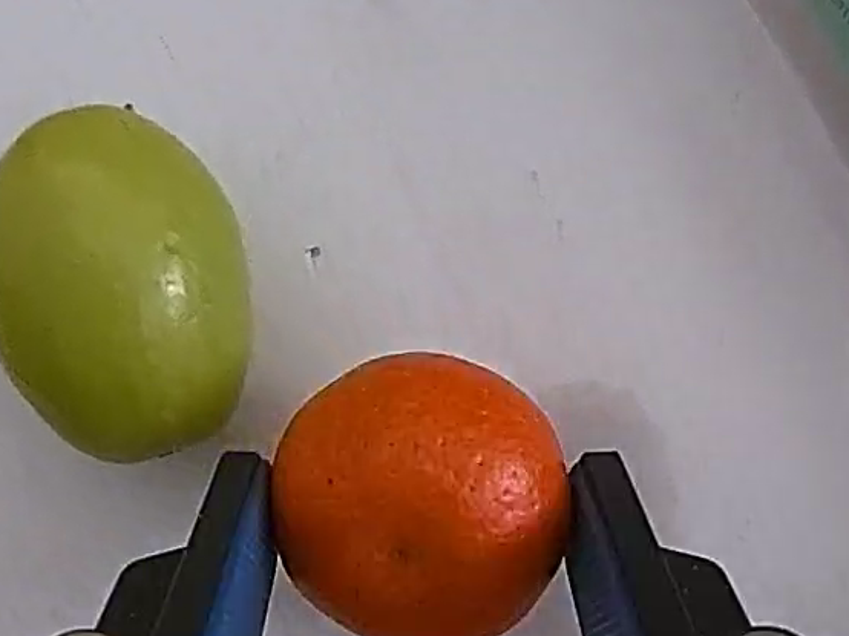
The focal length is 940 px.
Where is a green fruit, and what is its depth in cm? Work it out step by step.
Location: (112, 245)
Endpoints: (68, 110), (162, 455)
Size in pixels = sqrt((162 - 68)^2 + (455 - 110)^2) = 358 px
Actual size: about 4.8 cm
Distance from the camera = focal length * actual size / size in pixels = 940 * 4.8 / 358 = 12.6 cm
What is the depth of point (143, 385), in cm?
11.7
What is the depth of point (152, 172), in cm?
11.9
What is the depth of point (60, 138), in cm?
12.0
